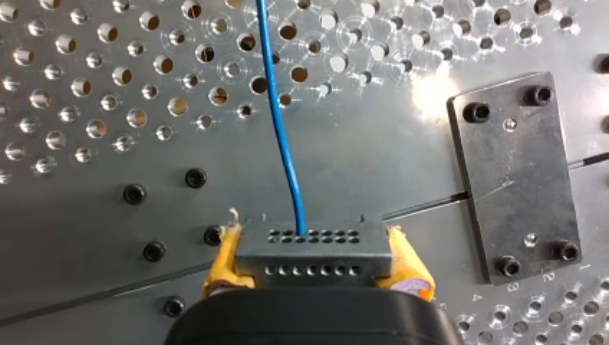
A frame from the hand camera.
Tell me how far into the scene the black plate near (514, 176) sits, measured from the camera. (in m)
0.216

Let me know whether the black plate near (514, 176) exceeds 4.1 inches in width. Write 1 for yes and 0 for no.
0

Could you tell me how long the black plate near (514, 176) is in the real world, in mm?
100

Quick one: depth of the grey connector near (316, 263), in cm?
11.4

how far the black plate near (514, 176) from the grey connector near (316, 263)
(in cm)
14.6

